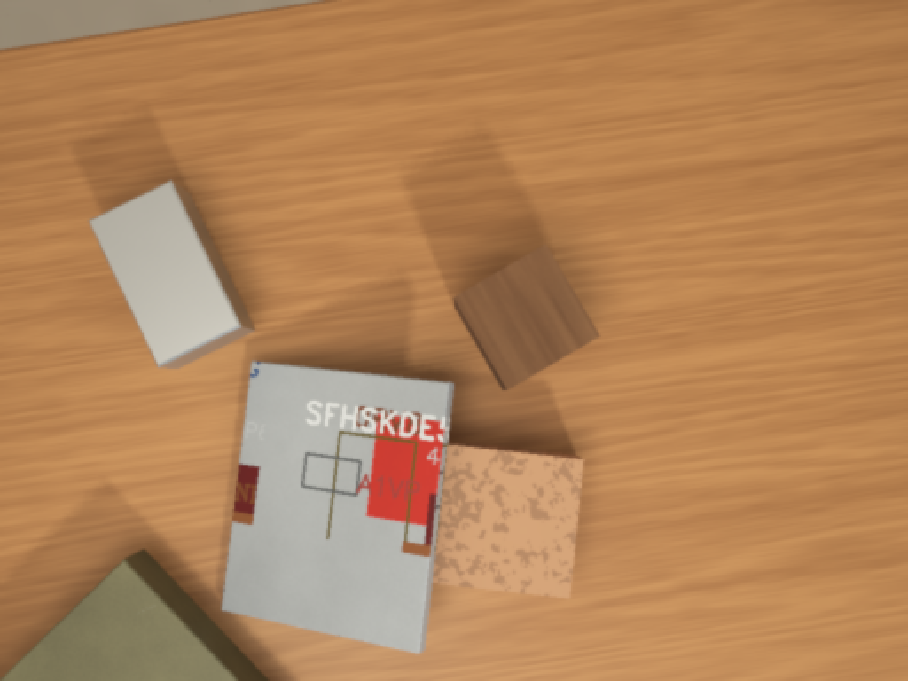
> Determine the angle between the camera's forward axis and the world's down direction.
3 degrees.
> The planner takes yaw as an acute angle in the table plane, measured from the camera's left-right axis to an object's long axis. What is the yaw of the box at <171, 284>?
64 degrees.
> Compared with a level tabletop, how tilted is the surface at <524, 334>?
0 degrees.
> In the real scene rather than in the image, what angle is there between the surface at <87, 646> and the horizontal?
0 degrees.
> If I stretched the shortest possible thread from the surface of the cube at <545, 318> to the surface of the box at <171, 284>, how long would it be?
7.3 cm.
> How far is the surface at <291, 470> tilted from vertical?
71 degrees.
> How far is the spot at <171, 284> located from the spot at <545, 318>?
12.8 cm.
